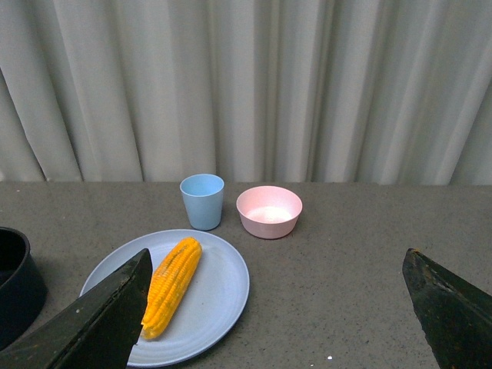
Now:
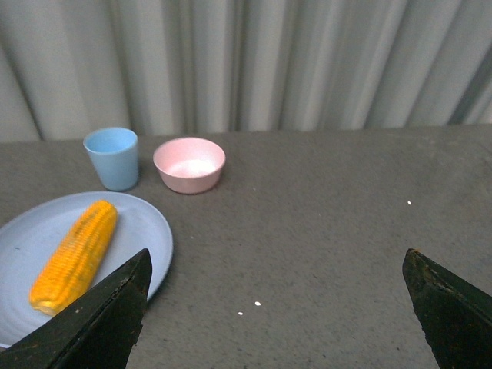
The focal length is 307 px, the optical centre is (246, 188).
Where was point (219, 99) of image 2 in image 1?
[298, 151]
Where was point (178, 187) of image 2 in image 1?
[256, 231]
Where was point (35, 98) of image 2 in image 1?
[144, 147]
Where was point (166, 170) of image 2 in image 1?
[246, 214]
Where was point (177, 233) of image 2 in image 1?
[253, 275]
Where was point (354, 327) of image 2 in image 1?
out of view
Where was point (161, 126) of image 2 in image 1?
[242, 173]
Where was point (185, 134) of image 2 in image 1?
[264, 182]
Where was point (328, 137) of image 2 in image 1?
[409, 191]
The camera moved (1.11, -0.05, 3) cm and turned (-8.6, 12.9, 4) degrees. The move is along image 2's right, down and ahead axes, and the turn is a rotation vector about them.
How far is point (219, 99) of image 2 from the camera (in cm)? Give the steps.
Match in image 1: (298, 151)
Lens distortion: small
Corrected for the turn = (298, 151) rotated by (8.6, -12.9, -4) degrees = (224, 102)
Shift in x = 224 − 219 = 5 px, too small to triangulate
Depth by eye ≈ 65.1 cm
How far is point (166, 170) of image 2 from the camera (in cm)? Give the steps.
Match in image 1: (246, 214)
Lens distortion: small
Corrected for the turn = (246, 214) rotated by (8.6, -12.9, -4) degrees = (176, 170)
Shift in x = 176 − 166 = 10 px
Pixels from centre = 176 − 246 = -70 px
Depth = (focal length × move right − pixels from centre × move ahead) ÷ shift = (307 × 1.11 − (-70) × 3) ÷ 10 = (340.77 − (-210)) ÷ 10 = 550.77 ÷ 10 = 55.1 cm
